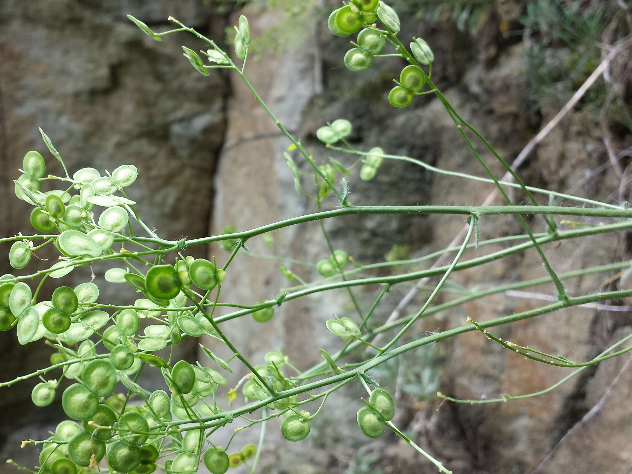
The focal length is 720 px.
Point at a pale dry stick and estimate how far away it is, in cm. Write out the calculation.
Position in the image: (508, 177)
Edge pixels: (373, 341), (617, 44)
Span in pixels = √((617 - 373)² + (341 - 44)²) = 384 px
Actual span ≈ 11.0 cm
Distance = focal length × actual span / span in pixels = 720 × 11.0 / 384 = 20.6 cm
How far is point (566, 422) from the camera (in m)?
0.230
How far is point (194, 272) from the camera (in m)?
0.113
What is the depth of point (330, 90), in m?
0.287
